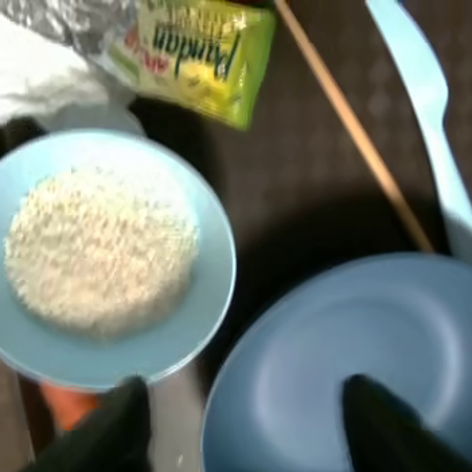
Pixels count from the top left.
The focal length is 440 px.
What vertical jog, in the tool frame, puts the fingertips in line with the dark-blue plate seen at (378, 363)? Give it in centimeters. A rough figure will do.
down: 12
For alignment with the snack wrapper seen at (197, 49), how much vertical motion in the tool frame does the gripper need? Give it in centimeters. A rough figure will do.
up: 6
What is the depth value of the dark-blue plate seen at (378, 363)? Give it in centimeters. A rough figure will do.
28
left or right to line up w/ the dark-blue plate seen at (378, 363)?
right
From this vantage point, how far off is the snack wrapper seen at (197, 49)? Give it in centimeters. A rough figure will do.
21
